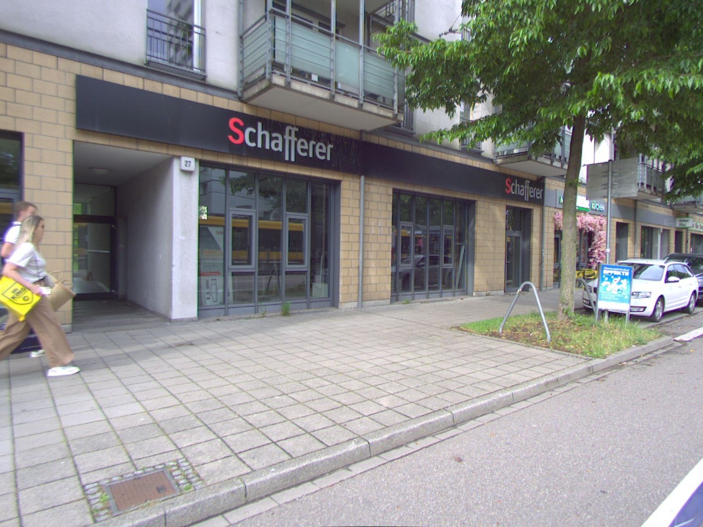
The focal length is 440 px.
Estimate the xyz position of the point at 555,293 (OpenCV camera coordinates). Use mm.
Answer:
(7205, 1005, 15084)

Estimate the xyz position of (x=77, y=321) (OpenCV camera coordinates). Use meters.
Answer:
(-4.91, 1.00, 8.12)

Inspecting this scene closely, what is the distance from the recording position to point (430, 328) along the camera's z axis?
797 centimetres

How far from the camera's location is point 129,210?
36.0 ft

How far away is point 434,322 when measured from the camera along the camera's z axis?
868cm

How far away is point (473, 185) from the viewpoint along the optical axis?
42.9 ft

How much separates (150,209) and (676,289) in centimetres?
1277

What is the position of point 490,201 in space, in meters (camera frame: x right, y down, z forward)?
(4.53, -1.93, 13.94)

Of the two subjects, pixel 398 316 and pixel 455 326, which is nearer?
pixel 455 326

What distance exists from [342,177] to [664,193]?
18.5 meters

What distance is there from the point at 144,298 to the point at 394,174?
648cm

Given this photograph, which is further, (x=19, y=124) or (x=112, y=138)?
(x=112, y=138)

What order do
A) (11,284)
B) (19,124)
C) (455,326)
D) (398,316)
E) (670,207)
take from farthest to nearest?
(670,207) → (398,316) → (455,326) → (19,124) → (11,284)

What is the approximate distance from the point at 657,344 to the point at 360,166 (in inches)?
274

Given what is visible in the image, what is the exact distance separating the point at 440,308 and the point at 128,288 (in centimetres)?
771

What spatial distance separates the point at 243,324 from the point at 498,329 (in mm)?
4720

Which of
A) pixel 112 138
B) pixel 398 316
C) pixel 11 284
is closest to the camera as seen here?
pixel 11 284

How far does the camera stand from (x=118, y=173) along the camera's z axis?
403 inches

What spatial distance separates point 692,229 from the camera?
27835mm

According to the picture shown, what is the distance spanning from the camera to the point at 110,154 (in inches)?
322

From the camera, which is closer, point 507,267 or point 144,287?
point 144,287

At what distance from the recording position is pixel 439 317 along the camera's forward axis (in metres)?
9.29

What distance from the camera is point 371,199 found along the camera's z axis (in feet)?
35.7
